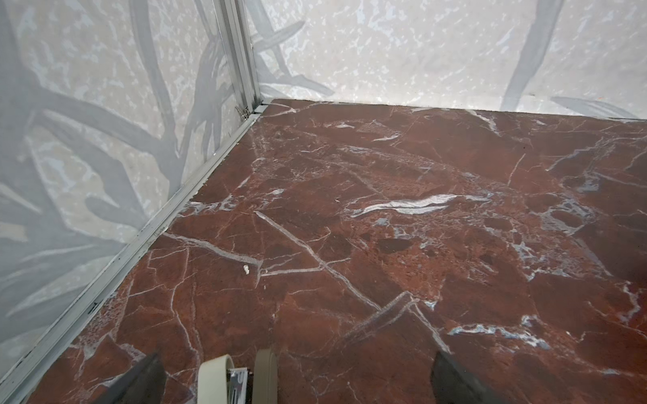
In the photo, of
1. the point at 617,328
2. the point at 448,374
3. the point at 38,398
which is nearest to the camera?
the point at 448,374

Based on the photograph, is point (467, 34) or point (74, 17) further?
point (467, 34)

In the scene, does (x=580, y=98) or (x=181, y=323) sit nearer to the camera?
(x=181, y=323)

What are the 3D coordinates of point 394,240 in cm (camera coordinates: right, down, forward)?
(5.8, 3.1, 23.2)

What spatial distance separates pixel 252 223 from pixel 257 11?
32.3 centimetres

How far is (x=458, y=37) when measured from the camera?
36.9 centimetres

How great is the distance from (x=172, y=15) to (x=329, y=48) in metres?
0.212

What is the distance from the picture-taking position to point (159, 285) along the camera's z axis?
0.673 ft

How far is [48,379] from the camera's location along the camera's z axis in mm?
157

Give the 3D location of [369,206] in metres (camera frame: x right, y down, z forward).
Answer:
(0.042, 0.005, 0.261)

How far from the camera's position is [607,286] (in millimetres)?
201

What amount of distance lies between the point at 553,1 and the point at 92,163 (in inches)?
20.24

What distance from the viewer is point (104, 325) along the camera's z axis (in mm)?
183

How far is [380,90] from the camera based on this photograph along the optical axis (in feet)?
1.418

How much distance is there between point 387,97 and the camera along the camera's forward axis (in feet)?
1.429

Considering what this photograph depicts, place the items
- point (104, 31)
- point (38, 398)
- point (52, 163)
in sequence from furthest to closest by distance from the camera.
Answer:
point (104, 31), point (52, 163), point (38, 398)

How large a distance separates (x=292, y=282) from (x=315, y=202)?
8.5cm

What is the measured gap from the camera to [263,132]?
365 millimetres

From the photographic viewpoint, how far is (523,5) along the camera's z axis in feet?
1.108

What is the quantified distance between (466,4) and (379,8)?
0.101m

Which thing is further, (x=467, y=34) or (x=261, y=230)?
(x=467, y=34)

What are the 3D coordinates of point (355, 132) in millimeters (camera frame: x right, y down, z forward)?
(38, -81, 354)

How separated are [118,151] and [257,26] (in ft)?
0.890
